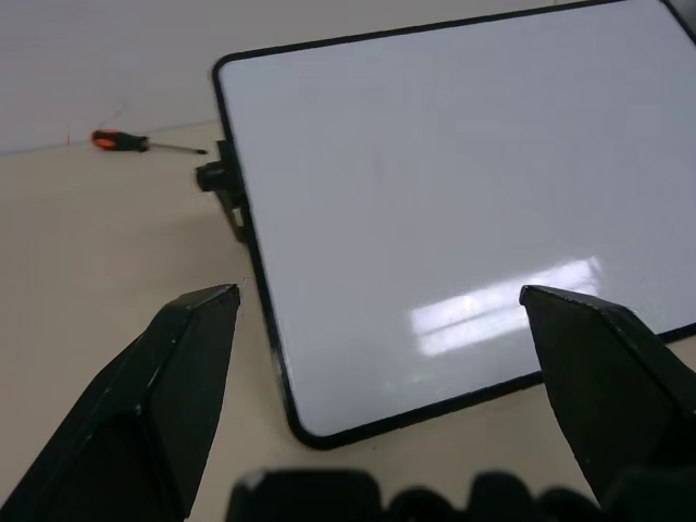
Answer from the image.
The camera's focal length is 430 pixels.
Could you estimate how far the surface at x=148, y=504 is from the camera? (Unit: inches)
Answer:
2.6 inches
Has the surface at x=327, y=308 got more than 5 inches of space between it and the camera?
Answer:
yes
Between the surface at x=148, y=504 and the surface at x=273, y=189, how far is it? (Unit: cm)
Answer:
15.8 centimetres
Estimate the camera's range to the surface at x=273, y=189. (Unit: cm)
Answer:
20.5 centimetres
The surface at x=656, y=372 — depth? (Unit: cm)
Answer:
6.5 centimetres
